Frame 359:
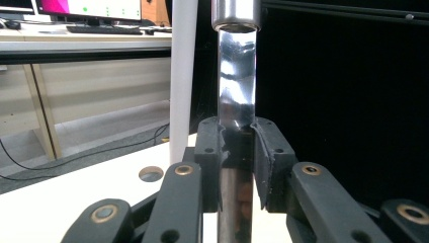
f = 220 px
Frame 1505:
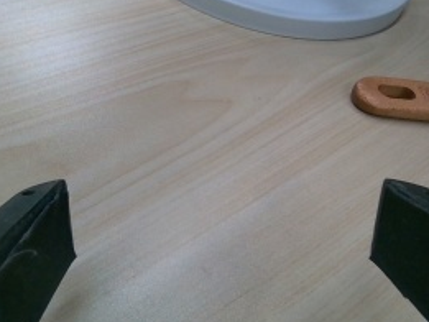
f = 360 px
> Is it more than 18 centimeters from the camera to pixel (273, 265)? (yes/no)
no
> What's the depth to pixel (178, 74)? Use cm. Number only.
17.9
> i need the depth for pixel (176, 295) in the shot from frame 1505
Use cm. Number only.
11.4
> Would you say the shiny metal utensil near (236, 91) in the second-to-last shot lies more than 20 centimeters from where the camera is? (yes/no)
no
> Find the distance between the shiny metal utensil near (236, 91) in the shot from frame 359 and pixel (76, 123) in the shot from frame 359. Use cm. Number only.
185.2
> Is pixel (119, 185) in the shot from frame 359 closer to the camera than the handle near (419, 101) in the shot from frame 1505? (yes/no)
no
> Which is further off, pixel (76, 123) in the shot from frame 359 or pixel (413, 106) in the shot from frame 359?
pixel (76, 123) in the shot from frame 359
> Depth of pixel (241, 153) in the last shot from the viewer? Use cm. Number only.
15.6
